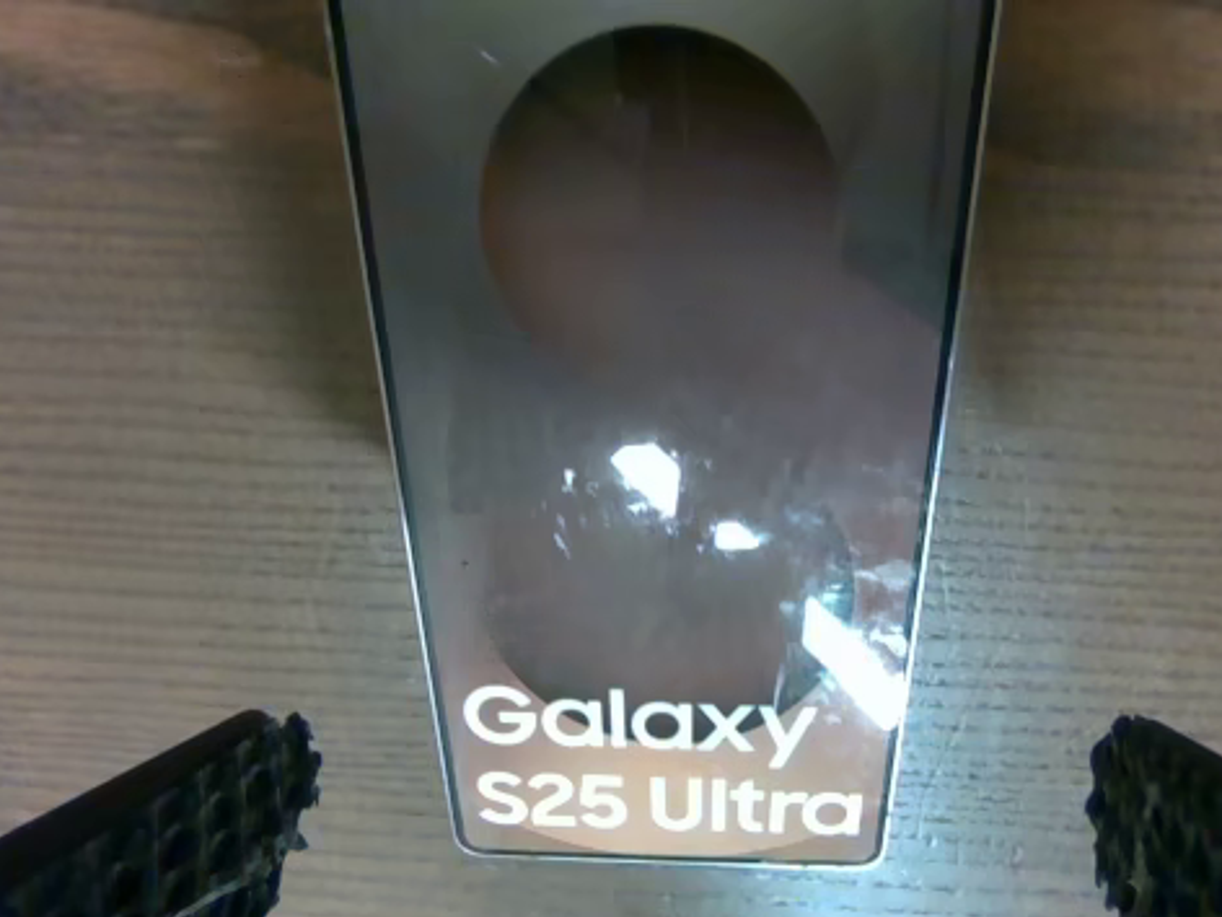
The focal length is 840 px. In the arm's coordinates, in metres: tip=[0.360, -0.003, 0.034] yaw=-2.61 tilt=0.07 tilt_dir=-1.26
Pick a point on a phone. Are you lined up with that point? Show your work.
Phone: at (674, 441)
Where the gripper would land: (694, 602)
Error right in the picture ≈ -0.003 m
Error up in the picture ≈ 0.026 m
Picture right, in the arm's axes = (cos(yaw), sin(yaw)) = (cos(-2.61), sin(-2.61)) = (-0.862, -0.507)
Picture up, in the arm's axes = (-sin(yaw), cos(yaw)) = (0.507, -0.862)
Move = error right · picture right + error up · picture up = -0.003 · (-0.862, -0.507) + 0.026 · (0.507, -0.862) = (0.016, -0.021) m
Target = tip + move = (0.360, -0.003) + (0.016, -0.021) = (0.376, -0.024) m
Length of the move = √(0.016² + (-0.021)²) = 0.026 m
Lined up (within 0.02 m)? 0.026 ≥ 0.02, so no
